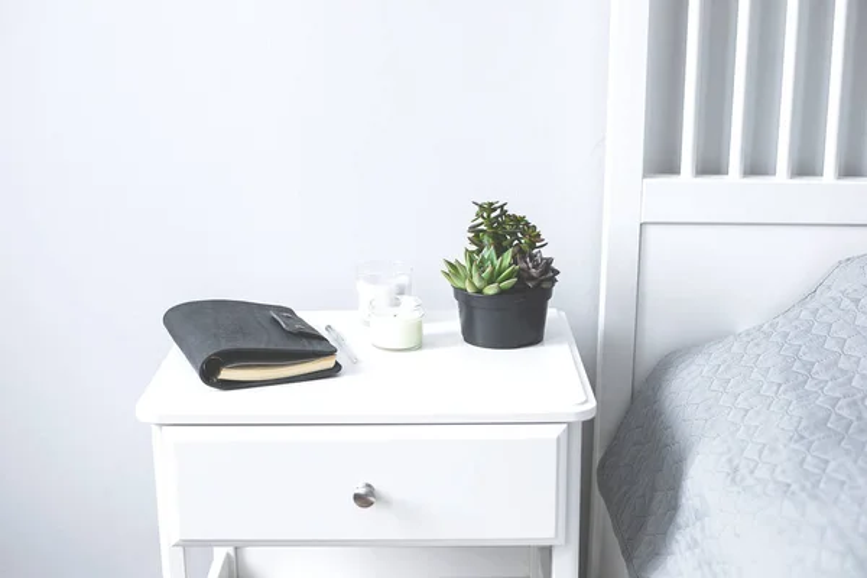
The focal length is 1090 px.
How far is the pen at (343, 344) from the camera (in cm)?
139.3
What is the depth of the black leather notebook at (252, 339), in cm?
126.9
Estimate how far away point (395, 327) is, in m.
1.370
